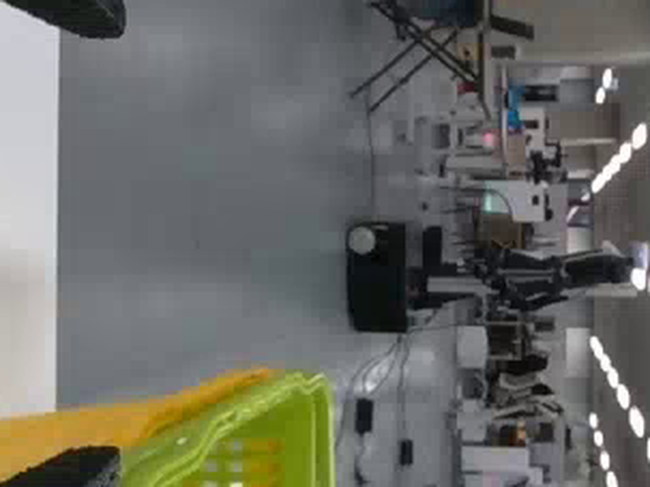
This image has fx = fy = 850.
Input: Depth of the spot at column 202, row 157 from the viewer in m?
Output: 2.72 m.
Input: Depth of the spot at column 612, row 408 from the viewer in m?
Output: 8.53 m.
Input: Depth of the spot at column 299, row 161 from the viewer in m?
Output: 3.72 m.
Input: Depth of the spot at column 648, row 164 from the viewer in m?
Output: 7.81 m.
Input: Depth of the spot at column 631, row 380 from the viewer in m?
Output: 8.58 m.
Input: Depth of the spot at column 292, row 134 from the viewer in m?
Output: 3.62 m.
